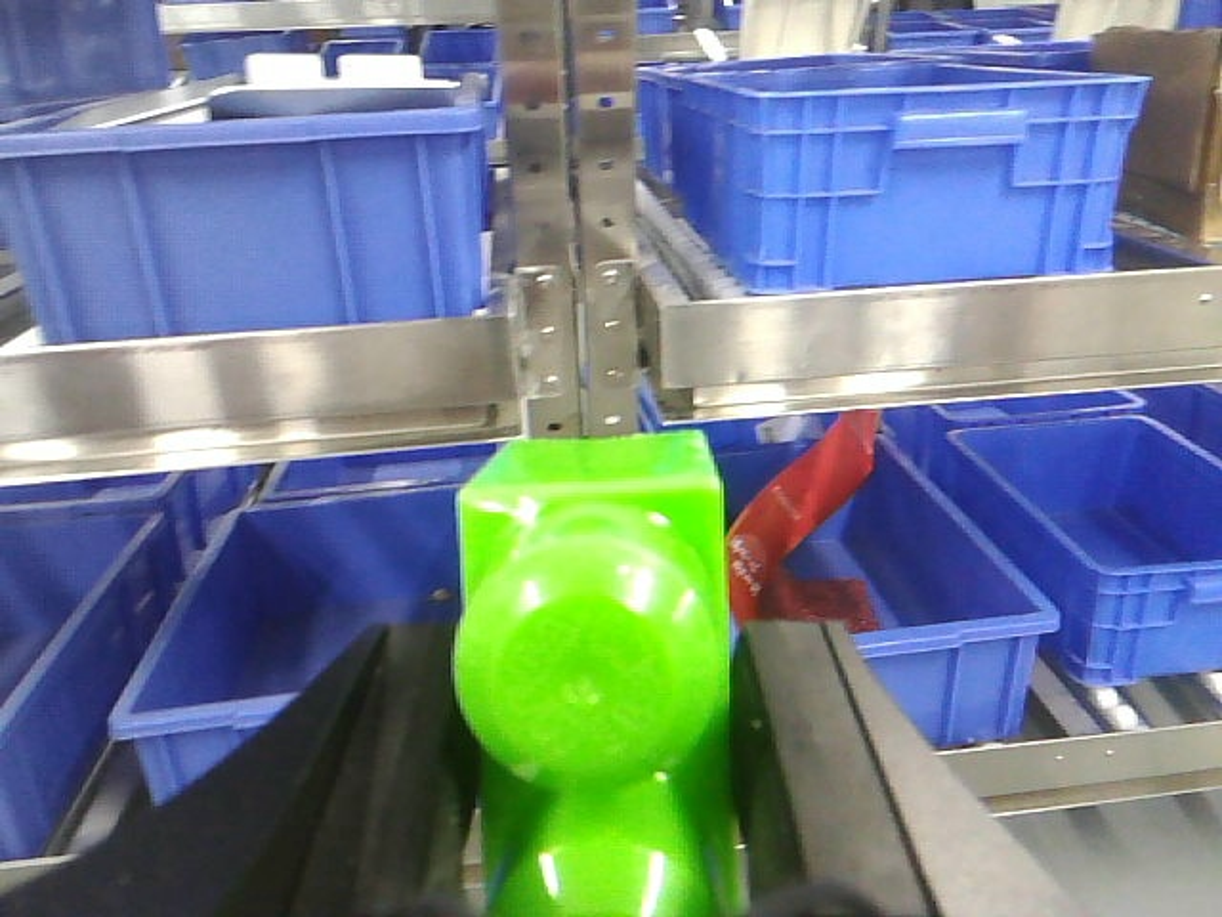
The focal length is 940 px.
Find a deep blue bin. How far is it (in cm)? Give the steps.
Position in the image: (256, 224)
Opposite edges: (239, 121), (252, 329)
Span in the image = sqrt((252 - 239)**2 + (329 - 121)**2) = 208 px
True span ~ 15.5 cm
Depth = focal length * true span / span in the image = 940 * 15.5 / 208 = 70.0 cm
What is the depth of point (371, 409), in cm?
72.4
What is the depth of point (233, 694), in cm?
118.8
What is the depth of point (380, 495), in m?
1.315
